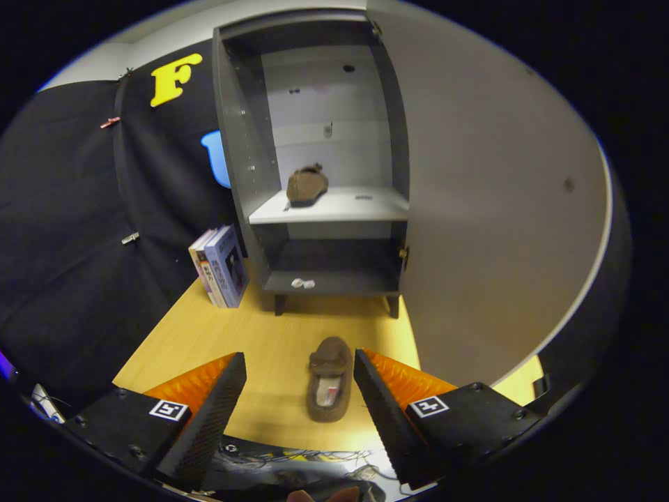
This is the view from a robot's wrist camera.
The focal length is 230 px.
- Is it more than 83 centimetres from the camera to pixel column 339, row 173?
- no
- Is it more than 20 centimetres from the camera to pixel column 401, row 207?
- yes
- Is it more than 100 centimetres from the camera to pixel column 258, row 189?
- no
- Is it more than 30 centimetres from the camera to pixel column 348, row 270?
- yes
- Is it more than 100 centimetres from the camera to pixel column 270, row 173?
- no
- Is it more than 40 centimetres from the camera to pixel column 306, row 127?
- yes
